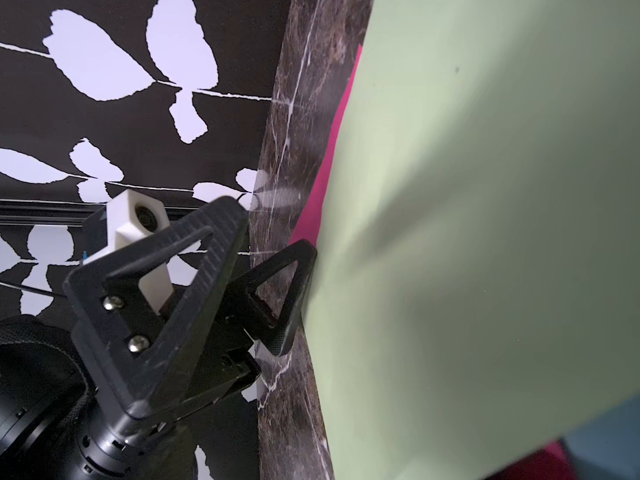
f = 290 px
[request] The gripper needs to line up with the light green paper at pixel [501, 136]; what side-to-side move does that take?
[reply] Right by 4.7 centimetres.
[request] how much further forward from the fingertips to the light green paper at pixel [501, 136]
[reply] 1.5 centimetres.
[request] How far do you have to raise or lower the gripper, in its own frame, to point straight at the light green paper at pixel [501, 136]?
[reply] Up by 8.0 centimetres.
